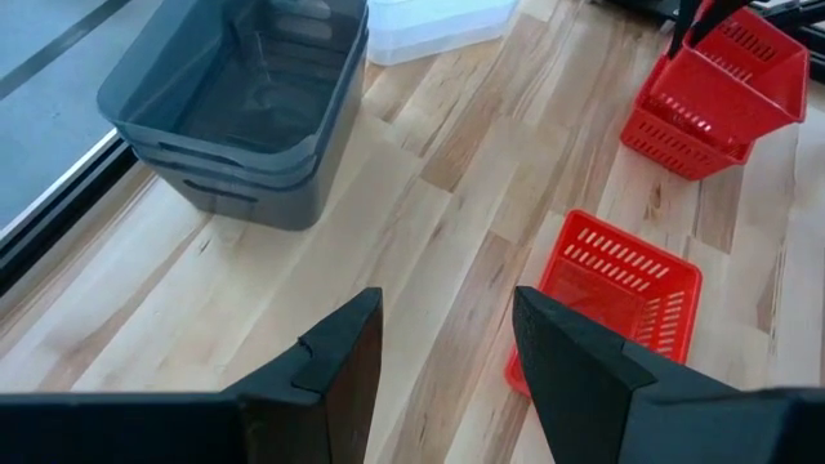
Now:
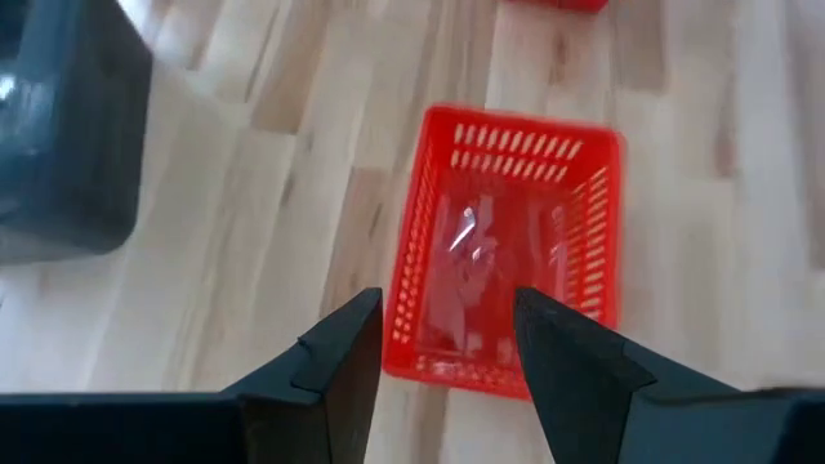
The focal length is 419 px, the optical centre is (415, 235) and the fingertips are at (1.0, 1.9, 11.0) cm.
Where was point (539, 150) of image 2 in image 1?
[636, 264]
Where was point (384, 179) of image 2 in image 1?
[510, 248]
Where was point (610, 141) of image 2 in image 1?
[692, 275]
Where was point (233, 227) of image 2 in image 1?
[390, 247]
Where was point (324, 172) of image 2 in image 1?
[466, 228]
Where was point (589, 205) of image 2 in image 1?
[664, 315]
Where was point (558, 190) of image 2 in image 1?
[638, 297]
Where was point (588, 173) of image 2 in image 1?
[666, 292]
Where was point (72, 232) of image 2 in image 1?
[275, 210]
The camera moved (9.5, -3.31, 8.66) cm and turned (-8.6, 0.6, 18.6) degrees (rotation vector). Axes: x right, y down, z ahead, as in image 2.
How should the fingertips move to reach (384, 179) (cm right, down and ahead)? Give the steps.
In image 1: (510, 248)
Lens distortion: small
With the camera's turn undone = (510, 248) rotated by (8.6, -0.6, -18.6) degrees = (496, 155)
Disparity in x = 496 - 384 = 112 px
Pixels from centre = 496 - 415 = 81 px
Depth = (focal length * move right - pixels from centre * move ahead) / disparity = (419 * 9.5 - 81 * 8.66) / 112 = (3980.5 - 701.46) / 112 = 3279.04 / 112 = 29.3 cm
Right of the camera = (x - centre x) * depth / focal length = (384 - 415) * 29.3 / 419 = -2.2 cm
Down from the camera = (y - centre y) * depth / focal length = (179 - 235) * 29.3 / 419 = -3.9 cm
Offset = (right, down, depth) - fingertips = (-2.2, -3.9, 29.3) - (1.0, 1.9, 11.0) = (-3.2, -5.8, 18.3) cm
Is that point where the fingertips would close? no
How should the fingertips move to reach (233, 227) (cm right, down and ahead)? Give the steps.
In image 1: (390, 247)
Lens distortion: small
With the camera's turn undone = (390, 247) rotated by (8.6, -0.6, -18.6) degrees = (381, 193)
Disparity in x = 381 - 233 = 148 px
Pixels from centre = 381 - 415 = -34 px
Depth = (focal length * move right - pixels from centre * move ahead) / disparity = (419 * 9.5 - (-34) * 8.66) / 148 = (3980.5 - (-294.44)) / 148 = 4274.94 / 148 = 28.9 cm
Right of the camera = (x - centre x) * depth / focal length = (233 - 415) * 28.9 / 419 = -12.6 cm
Down from the camera = (y - centre y) * depth / focal length = (227 - 235) * 28.9 / 419 = -0.6 cm
Offset = (right, down, depth) - fingertips = (-12.6, -0.6, 28.9) - (1.0, 1.9, 11.0) = (-13.6, -2.5, 17.9) cm
Is that point where the fingertips would close? no
